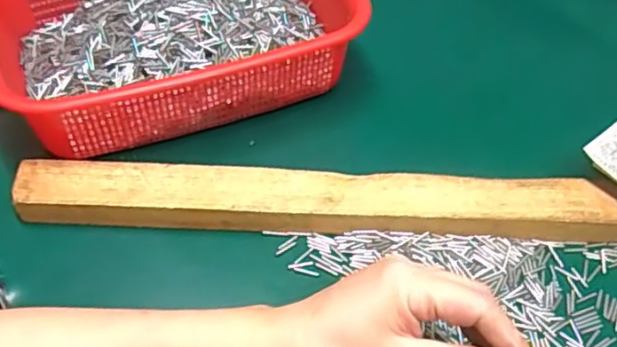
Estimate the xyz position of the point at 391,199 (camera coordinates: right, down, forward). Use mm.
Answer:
(58, 19, 429)

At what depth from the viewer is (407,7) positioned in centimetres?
65.3

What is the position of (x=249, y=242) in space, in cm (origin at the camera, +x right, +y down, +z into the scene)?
(-4.2, 4.9, 42.7)

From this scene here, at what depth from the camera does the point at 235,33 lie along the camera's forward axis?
1.649 ft

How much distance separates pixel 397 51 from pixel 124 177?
0.940 feet

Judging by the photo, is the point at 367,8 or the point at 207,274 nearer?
the point at 207,274

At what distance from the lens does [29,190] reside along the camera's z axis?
1.389 feet

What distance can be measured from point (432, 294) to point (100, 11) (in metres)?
0.407

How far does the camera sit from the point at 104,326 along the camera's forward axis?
32.3 cm

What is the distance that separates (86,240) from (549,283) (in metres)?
0.321

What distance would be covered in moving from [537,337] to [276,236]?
0.610 ft

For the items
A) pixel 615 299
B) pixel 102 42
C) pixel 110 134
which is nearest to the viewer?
pixel 615 299

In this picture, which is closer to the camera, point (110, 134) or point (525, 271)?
point (525, 271)

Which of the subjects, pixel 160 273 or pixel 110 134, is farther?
pixel 110 134

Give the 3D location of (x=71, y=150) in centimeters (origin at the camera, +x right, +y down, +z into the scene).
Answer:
(-17.3, -1.6, 45.5)

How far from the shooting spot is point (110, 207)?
42.0 centimetres

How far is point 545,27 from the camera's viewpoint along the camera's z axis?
0.613m

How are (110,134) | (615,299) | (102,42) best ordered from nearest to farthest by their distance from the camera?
(615,299), (110,134), (102,42)

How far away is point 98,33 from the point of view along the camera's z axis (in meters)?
0.518

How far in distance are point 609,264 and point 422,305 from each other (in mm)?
207

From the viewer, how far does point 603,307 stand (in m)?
0.396

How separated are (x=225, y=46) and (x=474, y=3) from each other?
0.298 m

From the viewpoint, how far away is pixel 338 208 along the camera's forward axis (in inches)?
16.64
